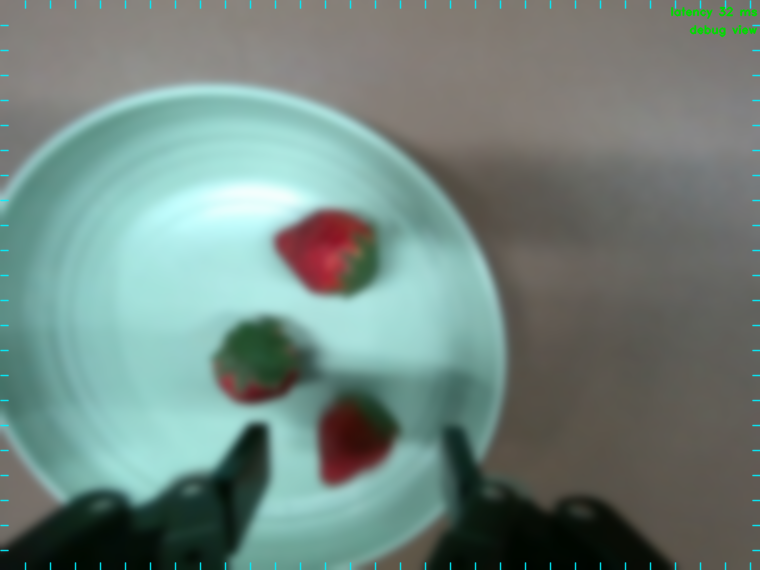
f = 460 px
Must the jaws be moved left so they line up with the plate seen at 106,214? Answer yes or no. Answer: yes
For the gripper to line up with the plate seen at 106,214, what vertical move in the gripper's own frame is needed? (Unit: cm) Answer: up by 9.0 cm
